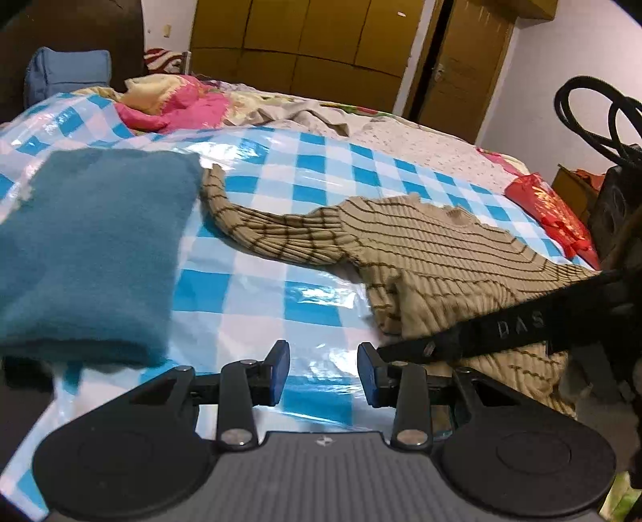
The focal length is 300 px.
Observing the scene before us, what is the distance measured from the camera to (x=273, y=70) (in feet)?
5.92

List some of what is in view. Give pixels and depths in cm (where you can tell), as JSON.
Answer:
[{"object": "blue pillow", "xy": [68, 76]}, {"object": "red bag", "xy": [553, 212], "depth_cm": 66.7}, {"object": "folded teal cloth", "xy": [92, 249], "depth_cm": 19.0}, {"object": "blue-and-white checked sheet", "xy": [313, 176], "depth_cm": 49.8}, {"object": "tan sweater", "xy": [421, 249], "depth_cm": 39.8}]

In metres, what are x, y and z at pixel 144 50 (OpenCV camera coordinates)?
(-0.914, -1.163, 0.982)

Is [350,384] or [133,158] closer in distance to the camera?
[350,384]

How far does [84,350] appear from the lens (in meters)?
0.16

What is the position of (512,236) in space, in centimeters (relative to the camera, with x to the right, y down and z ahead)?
(38.8, -8.6, 52.1)

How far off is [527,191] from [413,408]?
931 mm

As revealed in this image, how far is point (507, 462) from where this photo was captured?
0.04 metres

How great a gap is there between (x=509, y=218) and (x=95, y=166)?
77.8 centimetres

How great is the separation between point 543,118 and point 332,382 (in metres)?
2.87

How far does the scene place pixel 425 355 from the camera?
154 mm

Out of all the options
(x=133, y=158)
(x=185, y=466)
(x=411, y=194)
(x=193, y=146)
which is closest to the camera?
(x=185, y=466)

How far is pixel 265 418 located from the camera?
19.6 cm

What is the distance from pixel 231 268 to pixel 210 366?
115 mm

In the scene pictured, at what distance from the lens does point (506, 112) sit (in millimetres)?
2277

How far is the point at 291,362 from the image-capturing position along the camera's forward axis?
0.23m

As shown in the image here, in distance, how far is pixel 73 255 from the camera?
0.588 feet

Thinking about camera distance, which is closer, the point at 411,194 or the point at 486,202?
the point at 411,194
